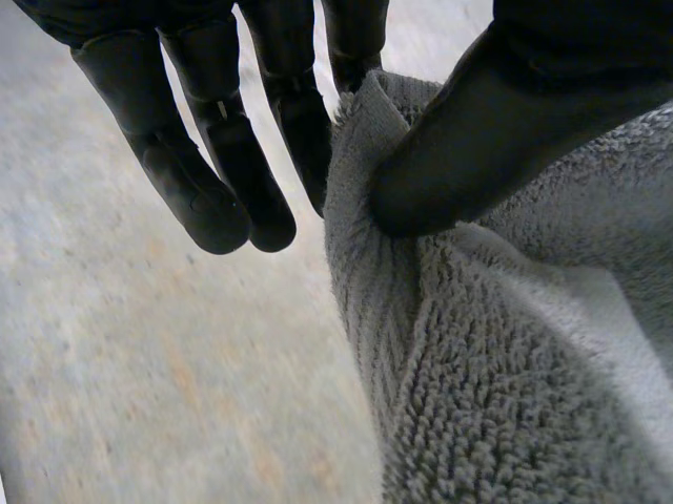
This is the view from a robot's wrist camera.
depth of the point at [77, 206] about 23.9 inches
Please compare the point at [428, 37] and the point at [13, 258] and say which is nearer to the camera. the point at [13, 258]
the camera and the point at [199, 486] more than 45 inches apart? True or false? false
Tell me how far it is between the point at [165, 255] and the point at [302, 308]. about 8.1 inches
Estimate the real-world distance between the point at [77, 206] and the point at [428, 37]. about 26.2 inches
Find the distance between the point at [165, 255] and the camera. about 22.6 inches
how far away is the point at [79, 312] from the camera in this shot about 21.4 inches
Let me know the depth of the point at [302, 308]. about 22.0 inches
